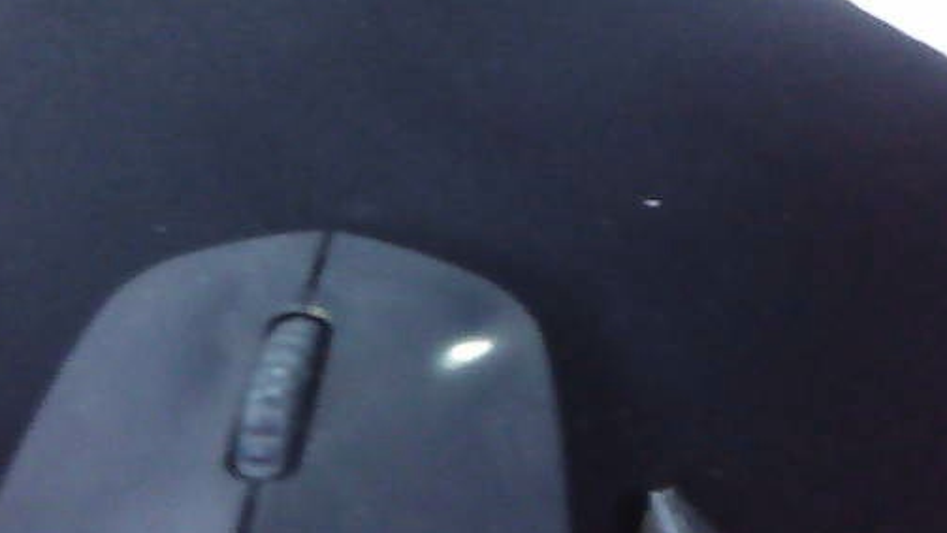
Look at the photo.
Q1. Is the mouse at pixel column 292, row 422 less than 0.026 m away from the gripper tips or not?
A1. yes

